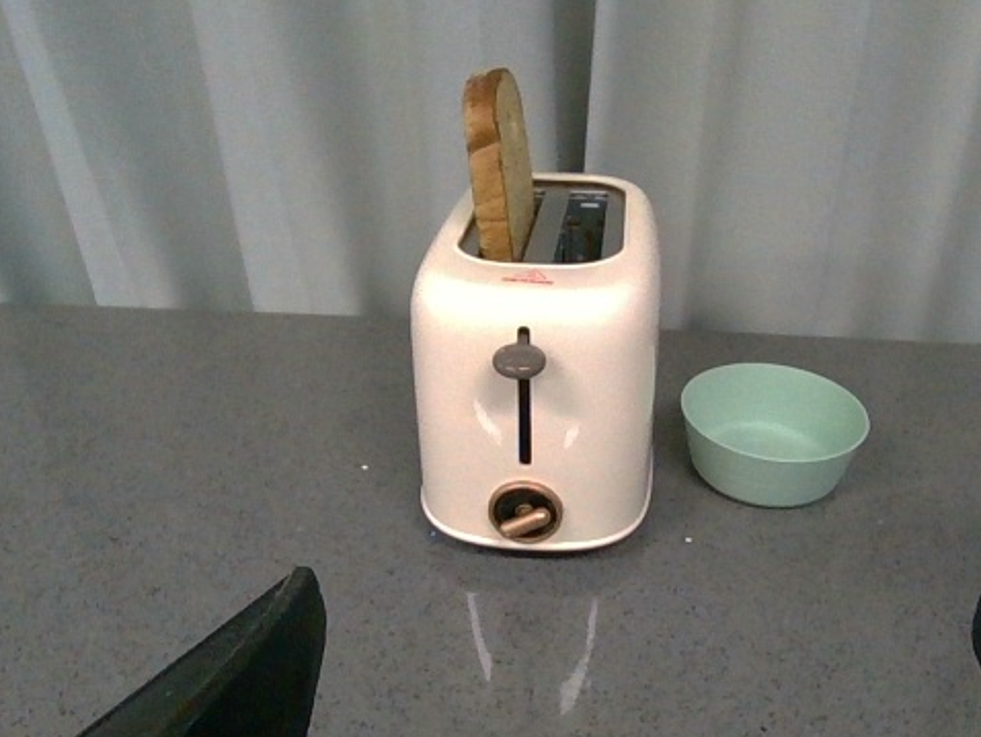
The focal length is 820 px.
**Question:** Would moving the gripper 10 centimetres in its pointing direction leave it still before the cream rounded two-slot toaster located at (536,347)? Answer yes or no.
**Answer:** yes

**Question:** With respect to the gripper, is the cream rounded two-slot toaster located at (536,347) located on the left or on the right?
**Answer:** left

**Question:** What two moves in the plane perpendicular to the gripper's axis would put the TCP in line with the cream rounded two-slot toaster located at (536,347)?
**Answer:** 2.4 centimetres left and 8.6 centimetres down

